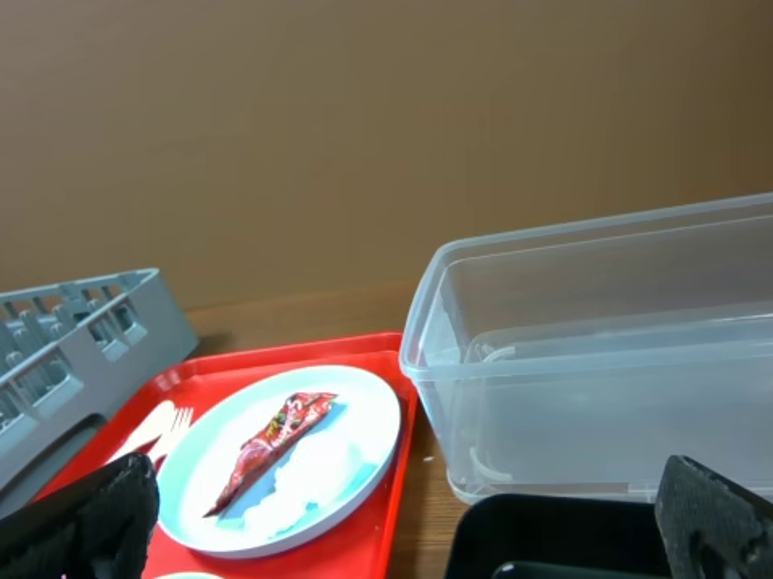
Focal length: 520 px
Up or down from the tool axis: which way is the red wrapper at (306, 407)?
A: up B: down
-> B
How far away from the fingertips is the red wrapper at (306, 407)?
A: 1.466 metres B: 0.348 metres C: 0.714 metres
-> B
